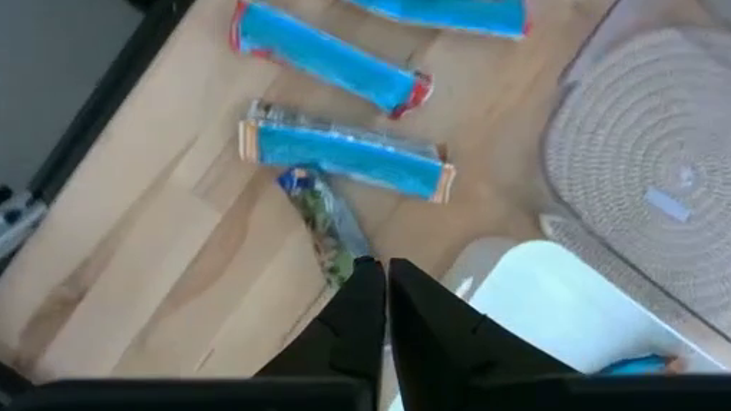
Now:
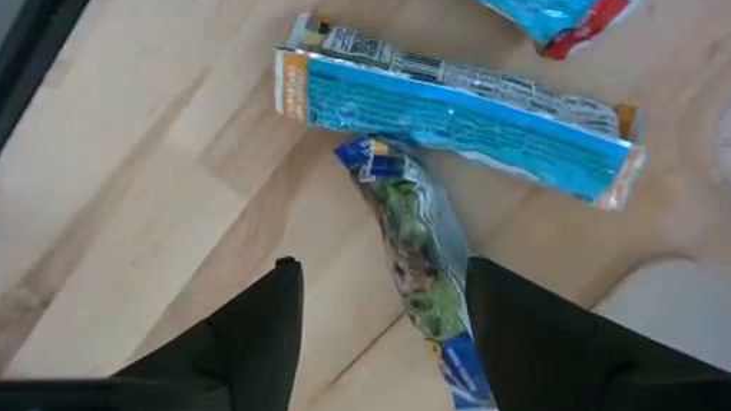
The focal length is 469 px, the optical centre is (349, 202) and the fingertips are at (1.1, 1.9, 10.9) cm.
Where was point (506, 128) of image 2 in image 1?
[372, 158]
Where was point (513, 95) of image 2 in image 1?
[373, 139]
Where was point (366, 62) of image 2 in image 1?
[291, 124]
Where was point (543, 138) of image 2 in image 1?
[394, 163]
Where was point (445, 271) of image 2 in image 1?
[344, 246]
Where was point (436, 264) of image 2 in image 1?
[339, 242]
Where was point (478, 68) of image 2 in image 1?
[353, 126]
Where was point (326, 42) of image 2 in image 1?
[268, 115]
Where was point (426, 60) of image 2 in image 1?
[323, 122]
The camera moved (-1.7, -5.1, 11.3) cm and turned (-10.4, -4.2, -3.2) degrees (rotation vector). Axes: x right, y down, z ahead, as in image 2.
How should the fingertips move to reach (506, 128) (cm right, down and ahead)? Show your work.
In image 1: (372, 158)
Lens distortion: small
Corrected for the turn = (372, 158) rotated by (10.4, 4.2, 3.2) degrees = (413, 71)
Parallax in x = 413 - 506 = -93 px
Pixels from centre = 413 - 349 = 64 px
Depth = (focal length * move right - pixels from centre * move ahead) / parallax = (469 * (-1.7) - 64 * 11.3) / (-93) = (-797.3 - 723.2) / (-93) = -1520.5 / (-93) = 16.3 cm
Right of the camera = (x - centre x) * depth / focal length = (506 - 349) * 16.3 / 469 = 5.5 cm
Down from the camera = (y - centre y) * depth / focal length = (128 - 202) * 16.3 / 469 = -2.6 cm
From the fingertips = (right, down, depth) - fingertips = (5.5, -2.6, 16.3) - (1.1, 1.9, 10.9) = (4.4, -4.5, 5.4) cm
Between the fingers? no
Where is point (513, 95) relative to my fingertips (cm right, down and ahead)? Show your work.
In image 1: (373, 139)
Lens distortion: small
Corrected for the turn = (373, 139) rotated by (10.4, 4.2, 3.2) degrees = (416, 51)
Parallax in x = 416 - 513 = -97 px
Pixels from centre = 416 - 349 = 67 px
Depth = (focal length * move right - pixels from centre * move ahead) / parallax = (469 * (-1.7) - 67 * 11.3) / (-97) = (-797.3 - 757.1) / (-97) = -1554.4 / (-97) = 16.0 cm
Right of the camera = (x - centre x) * depth / focal length = (513 - 349) * 16.0 / 469 = 5.6 cm
Down from the camera = (y - centre y) * depth / focal length = (95 - 202) * 16.0 / 469 = -3.7 cm
From the fingertips = (right, down, depth) - fingertips = (5.6, -3.7, 16.0) - (1.1, 1.9, 10.9) = (4.5, -5.6, 5.1) cm
Between the fingers? no
